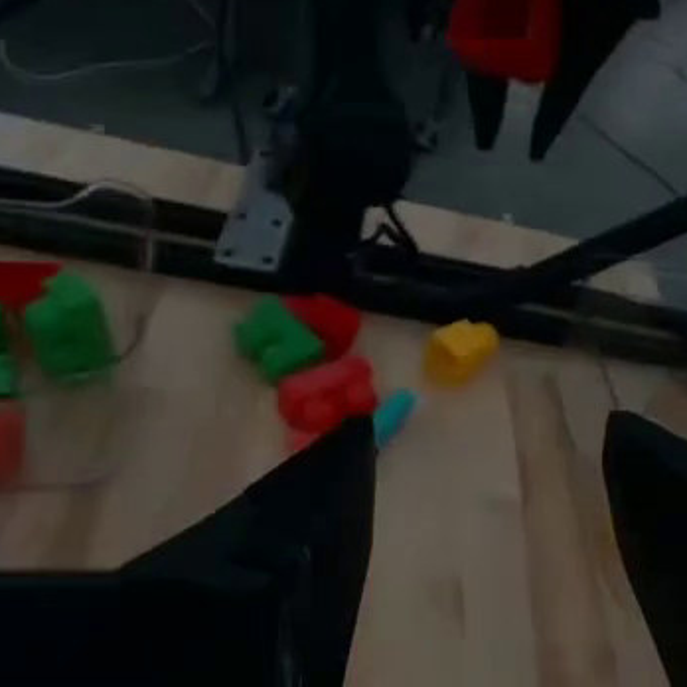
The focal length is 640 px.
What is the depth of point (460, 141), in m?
2.672
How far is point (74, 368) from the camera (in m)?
0.405
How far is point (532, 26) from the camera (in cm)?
23.7
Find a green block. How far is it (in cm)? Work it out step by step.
Pixel: (66, 320)
Endpoints: (51, 278), (82, 372)
Apparent size = √((82 − 51)² + (372 − 278)²) = 99 px
Physical size ≈ 6.3 cm
Depth = focal length × physical size ÷ apparent size = 640 × 6.3 ÷ 99 = 40.7 cm
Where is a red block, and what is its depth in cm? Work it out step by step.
Pixel: (328, 391)
Endpoints: (280, 413), (369, 381)
Apparent size = √((369 − 280)² + (413 − 381)²) = 95 px
Physical size ≈ 6.3 cm
Depth = focal length × physical size ÷ apparent size = 640 × 6.3 ÷ 95 = 42.4 cm
